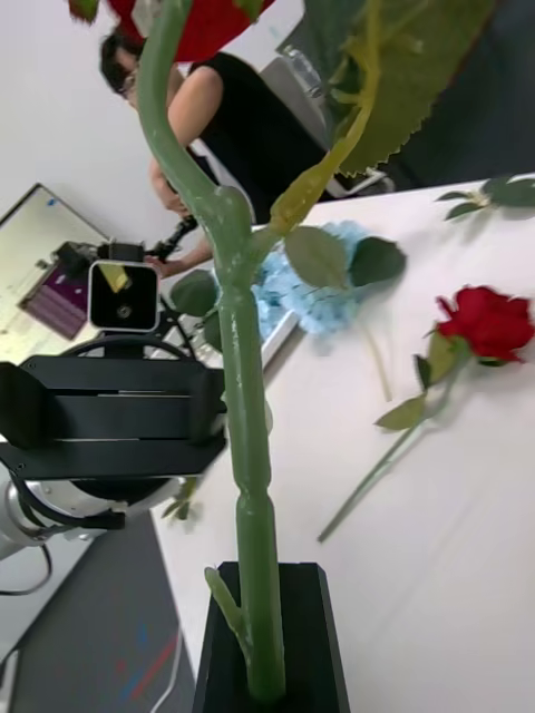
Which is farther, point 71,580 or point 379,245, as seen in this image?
point 71,580

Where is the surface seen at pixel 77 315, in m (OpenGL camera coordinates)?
(-0.882, 0.202, -2.089)

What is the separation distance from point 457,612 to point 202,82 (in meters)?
1.314

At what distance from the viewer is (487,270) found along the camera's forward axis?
19.96 inches

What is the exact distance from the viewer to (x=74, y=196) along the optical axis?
2.185m

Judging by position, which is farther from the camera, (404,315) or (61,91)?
(61,91)

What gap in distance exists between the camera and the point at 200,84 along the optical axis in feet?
3.893

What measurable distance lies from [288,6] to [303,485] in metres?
2.598

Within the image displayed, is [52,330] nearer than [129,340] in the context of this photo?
No

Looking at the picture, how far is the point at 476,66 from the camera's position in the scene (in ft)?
8.495

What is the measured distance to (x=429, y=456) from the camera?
1.394ft

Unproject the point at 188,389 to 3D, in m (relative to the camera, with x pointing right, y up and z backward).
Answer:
(-0.043, -0.018, -0.256)

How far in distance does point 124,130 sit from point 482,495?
7.819ft

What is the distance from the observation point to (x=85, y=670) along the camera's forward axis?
6.587 ft

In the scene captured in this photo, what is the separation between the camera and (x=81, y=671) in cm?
201.7

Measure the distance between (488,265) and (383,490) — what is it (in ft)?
0.947

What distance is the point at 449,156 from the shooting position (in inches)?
87.99
